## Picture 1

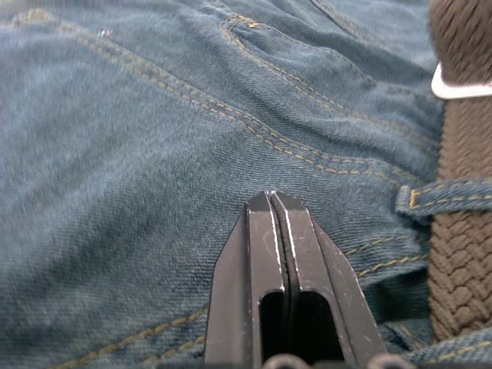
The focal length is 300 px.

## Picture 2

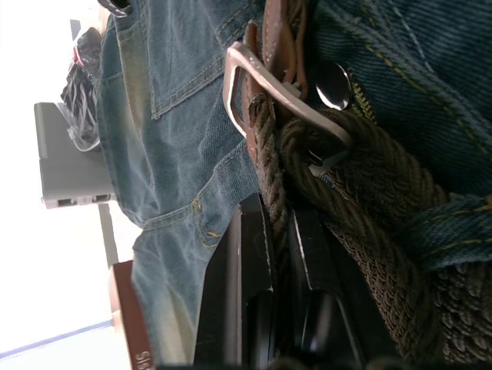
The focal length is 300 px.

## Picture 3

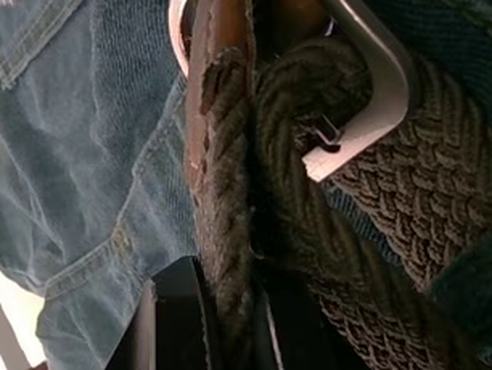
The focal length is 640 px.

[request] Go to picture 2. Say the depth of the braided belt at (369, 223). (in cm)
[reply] 7.4 centimetres.
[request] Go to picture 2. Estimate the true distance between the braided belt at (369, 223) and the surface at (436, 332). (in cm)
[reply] 3.0 centimetres.
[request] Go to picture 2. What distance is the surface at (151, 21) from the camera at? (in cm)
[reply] 25.0 centimetres.
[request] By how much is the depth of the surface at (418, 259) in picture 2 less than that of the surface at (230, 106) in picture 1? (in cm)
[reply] 5.3 centimetres.
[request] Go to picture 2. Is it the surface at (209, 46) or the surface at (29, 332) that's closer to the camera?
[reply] The surface at (209, 46).
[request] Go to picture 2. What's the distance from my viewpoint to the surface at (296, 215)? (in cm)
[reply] 7.2 centimetres.
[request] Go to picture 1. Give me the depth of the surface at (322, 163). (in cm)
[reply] 11.7 centimetres.
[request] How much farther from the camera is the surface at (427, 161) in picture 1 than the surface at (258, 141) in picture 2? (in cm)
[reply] 4.2 centimetres.
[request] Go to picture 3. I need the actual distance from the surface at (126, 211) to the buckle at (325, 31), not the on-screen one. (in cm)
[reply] 12.7 centimetres.
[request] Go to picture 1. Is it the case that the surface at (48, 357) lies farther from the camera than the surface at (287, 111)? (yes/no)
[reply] No.
